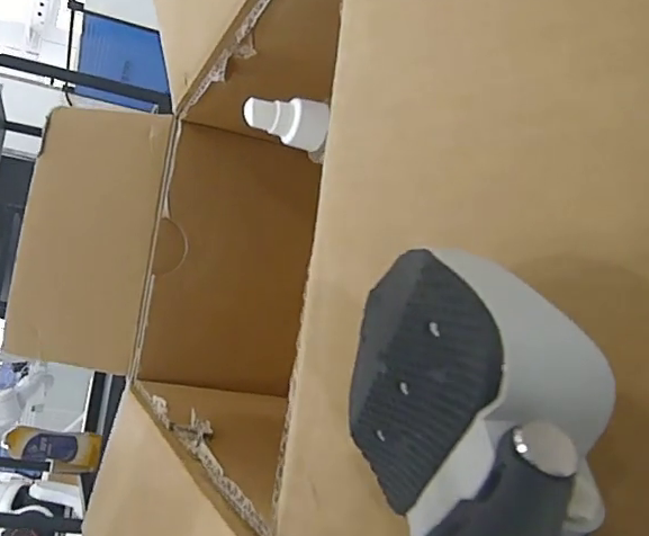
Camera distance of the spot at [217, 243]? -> The camera is 18.5 in from the spot at [217, 243].
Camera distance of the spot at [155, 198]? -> The camera is 18.0 in from the spot at [155, 198].
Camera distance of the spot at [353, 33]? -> The camera is 6.7 in from the spot at [353, 33].
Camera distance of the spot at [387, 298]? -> The camera is 4.3 in from the spot at [387, 298].
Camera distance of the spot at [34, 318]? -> The camera is 17.1 in from the spot at [34, 318].
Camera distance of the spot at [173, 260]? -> The camera is 17.9 in from the spot at [173, 260].
